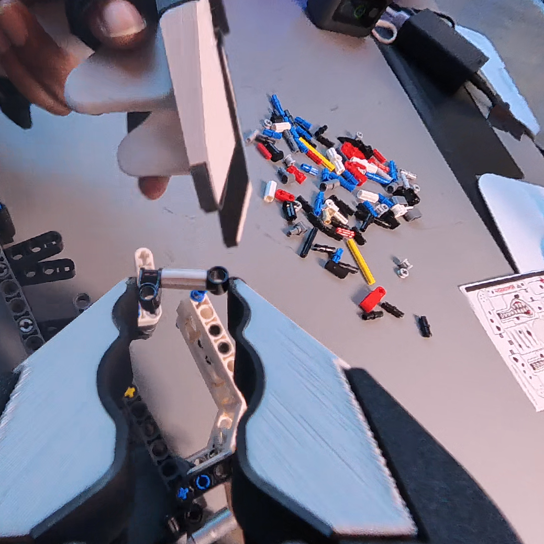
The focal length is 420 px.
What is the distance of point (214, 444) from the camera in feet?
0.532

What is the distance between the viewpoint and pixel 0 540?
5.0 centimetres

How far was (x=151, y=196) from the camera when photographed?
0.230 m

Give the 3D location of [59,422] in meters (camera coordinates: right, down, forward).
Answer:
(-0.041, 0.029, 0.071)

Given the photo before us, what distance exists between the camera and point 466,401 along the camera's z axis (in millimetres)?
317

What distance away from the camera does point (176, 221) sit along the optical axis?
28.3 cm

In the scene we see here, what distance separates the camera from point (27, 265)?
0.522 feet

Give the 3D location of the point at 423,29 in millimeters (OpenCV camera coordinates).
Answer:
(158, -272, 579)

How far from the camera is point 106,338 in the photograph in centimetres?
9.6

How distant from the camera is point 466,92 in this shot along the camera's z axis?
23.94 inches

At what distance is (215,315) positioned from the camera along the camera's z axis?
17.0cm

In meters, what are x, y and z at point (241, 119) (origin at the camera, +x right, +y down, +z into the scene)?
(-0.034, -0.124, 0.376)
